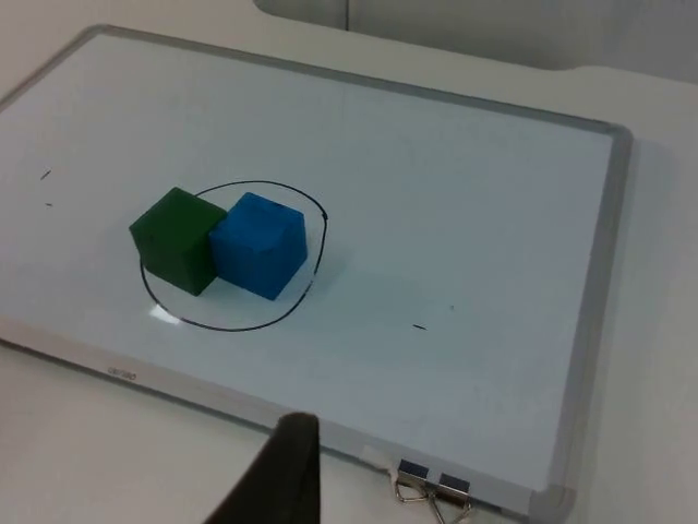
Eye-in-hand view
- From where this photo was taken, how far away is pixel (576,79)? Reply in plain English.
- The image puts pixel (576,79) at a depth of 67.0 centimetres.
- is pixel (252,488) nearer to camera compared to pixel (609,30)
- yes
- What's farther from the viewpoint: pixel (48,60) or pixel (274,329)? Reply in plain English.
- Looking at pixel (48,60) and pixel (274,329), the one further back is pixel (48,60).
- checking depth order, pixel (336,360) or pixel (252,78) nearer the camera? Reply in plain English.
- Of pixel (336,360) and pixel (252,78), the shallower in depth is pixel (336,360).
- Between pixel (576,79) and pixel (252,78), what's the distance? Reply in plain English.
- Taking depth into account, pixel (576,79) and pixel (252,78) are 32.4 centimetres apart.
